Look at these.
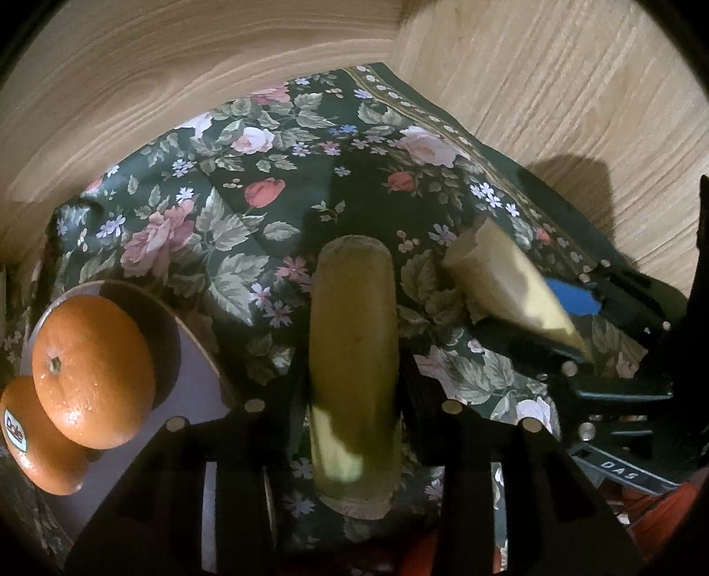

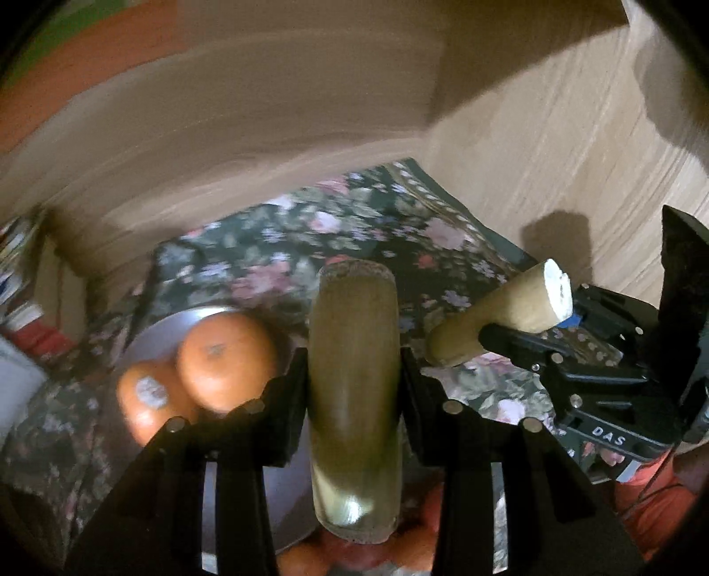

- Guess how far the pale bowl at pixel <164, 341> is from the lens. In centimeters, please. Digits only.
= 18.1
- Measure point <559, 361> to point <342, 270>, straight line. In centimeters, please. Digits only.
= 11.4
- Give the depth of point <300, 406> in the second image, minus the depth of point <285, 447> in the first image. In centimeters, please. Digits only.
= 2.1
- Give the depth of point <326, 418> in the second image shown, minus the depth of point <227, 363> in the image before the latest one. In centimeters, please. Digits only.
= -2.8
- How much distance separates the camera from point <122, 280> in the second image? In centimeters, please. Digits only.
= 23.4
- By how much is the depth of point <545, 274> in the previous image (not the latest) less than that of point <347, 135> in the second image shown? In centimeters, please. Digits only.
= 14.5
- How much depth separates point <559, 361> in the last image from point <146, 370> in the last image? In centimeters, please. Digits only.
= 2.1
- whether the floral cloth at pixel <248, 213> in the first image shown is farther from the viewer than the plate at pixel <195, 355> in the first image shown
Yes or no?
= yes
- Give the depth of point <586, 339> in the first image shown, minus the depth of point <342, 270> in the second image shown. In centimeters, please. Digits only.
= 3.2
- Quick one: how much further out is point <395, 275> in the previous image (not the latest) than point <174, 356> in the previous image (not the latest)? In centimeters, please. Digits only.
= 4.7
